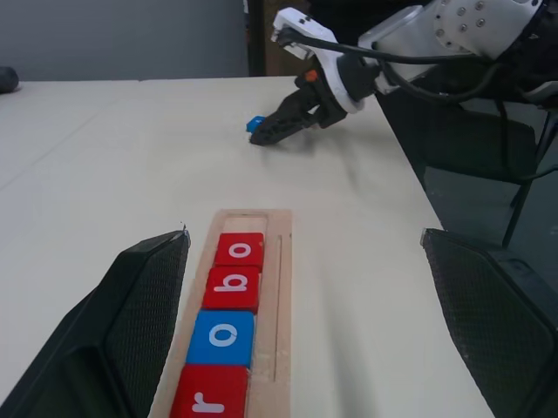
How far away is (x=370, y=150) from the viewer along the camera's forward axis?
14.17 inches

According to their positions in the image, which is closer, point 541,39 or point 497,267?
point 497,267

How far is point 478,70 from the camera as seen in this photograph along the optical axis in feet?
0.906

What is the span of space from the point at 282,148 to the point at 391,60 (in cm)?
13.5

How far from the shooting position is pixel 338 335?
18.4 cm

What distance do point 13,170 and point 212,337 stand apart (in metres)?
0.316

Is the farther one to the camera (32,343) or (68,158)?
(68,158)

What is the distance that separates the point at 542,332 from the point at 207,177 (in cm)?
29.3

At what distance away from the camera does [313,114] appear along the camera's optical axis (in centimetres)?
34.9

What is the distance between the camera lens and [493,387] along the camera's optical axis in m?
0.072

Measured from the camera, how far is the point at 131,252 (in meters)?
0.079

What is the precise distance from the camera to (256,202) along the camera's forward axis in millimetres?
289

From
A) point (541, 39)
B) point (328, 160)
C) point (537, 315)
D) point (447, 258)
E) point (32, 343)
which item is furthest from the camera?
point (328, 160)

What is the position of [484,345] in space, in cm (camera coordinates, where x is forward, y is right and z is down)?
(7.5, 4.5, 3.0)

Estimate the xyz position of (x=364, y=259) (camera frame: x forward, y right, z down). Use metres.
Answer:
(0.231, 0.057, 0.034)

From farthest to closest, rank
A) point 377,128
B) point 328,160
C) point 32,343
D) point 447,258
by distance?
1. point 377,128
2. point 328,160
3. point 32,343
4. point 447,258

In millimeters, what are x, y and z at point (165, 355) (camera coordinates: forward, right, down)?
(84, -28, 36)

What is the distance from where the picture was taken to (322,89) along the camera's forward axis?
13.00 inches

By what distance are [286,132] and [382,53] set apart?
0.119 m

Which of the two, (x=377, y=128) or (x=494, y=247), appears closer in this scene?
(x=494, y=247)

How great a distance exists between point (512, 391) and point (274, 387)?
112 mm

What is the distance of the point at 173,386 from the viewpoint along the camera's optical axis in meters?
0.158

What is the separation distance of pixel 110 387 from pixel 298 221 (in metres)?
0.211
